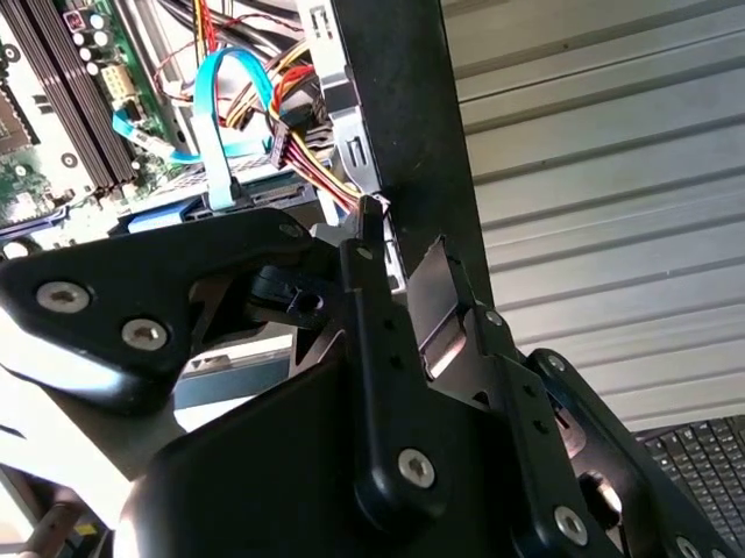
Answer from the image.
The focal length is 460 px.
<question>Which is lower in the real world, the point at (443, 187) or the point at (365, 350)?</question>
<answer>It's the point at (443, 187).</answer>
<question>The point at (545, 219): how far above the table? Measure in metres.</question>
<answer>It's 0.000 m up.</answer>
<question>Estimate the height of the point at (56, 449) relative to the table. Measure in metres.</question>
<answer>Its height is 0.306 m.</answer>
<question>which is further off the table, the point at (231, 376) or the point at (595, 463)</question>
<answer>It's the point at (595, 463).</answer>
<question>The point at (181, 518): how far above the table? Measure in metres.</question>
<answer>It's 0.320 m up.</answer>
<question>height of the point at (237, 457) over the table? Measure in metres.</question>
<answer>It's 0.310 m up.</answer>
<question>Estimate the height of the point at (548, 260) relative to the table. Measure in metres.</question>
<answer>Its height is 0.000 m.</answer>
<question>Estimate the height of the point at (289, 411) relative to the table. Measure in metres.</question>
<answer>It's 0.299 m up.</answer>
